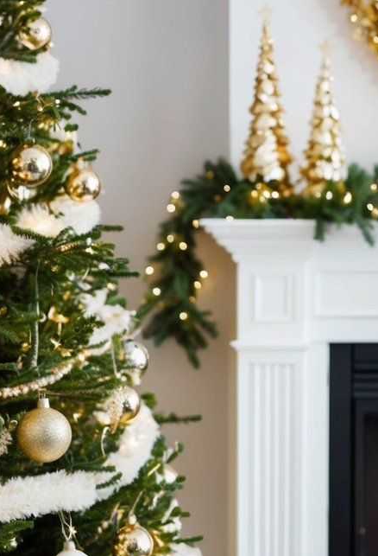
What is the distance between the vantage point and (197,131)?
343cm

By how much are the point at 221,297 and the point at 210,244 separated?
0.17 metres

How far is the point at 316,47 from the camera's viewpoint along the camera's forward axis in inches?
124

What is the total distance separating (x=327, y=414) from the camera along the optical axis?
3.09 meters

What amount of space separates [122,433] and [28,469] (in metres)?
0.24

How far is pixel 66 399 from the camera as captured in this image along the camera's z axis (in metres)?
1.95

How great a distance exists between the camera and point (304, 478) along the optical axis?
3016 millimetres

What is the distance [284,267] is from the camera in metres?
3.03

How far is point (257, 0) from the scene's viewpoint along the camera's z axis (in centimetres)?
316

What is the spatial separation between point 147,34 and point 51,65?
1.47 m

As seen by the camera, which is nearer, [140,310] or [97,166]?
[140,310]

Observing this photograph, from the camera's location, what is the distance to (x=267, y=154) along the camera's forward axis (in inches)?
119

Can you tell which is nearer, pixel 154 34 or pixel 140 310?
pixel 140 310

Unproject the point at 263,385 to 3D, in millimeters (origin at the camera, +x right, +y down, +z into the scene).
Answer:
(219, 315, 3038)

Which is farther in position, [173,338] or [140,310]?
[173,338]

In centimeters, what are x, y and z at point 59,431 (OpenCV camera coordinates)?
(-22, 27, 179)

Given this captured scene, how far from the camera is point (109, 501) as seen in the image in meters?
2.01

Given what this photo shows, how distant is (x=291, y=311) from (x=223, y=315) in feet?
1.21

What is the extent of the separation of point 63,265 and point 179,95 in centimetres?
166

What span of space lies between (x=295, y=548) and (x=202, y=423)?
573mm

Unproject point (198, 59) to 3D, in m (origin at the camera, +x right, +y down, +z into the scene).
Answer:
(0.03, -0.71, 3.45)
